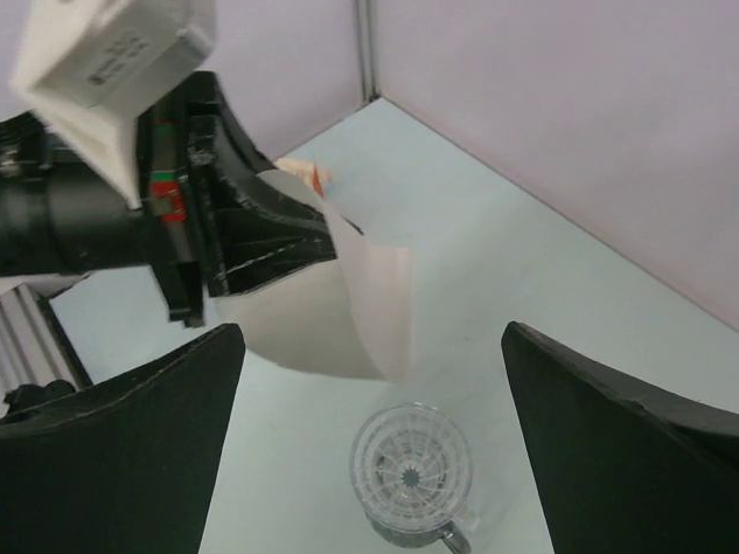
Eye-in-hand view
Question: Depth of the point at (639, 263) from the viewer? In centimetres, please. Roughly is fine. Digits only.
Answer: 68

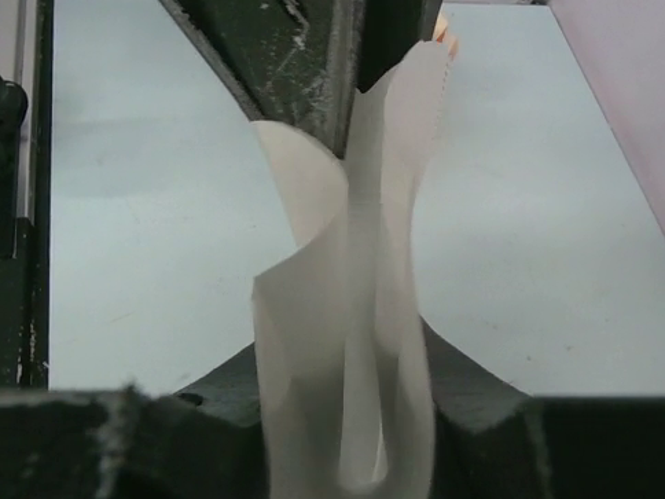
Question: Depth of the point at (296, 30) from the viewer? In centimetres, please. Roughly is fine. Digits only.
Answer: 12

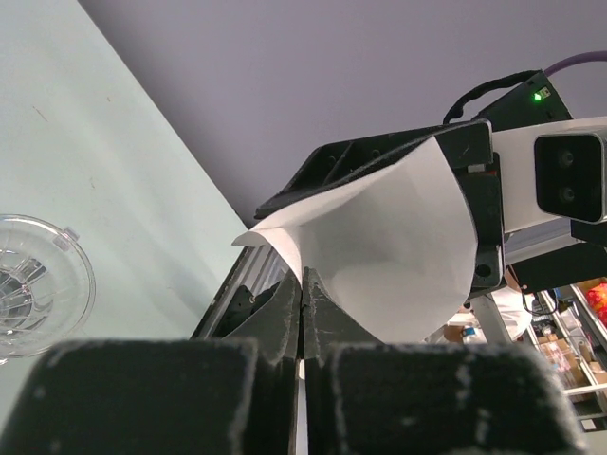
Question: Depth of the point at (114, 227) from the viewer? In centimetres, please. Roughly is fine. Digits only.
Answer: 55

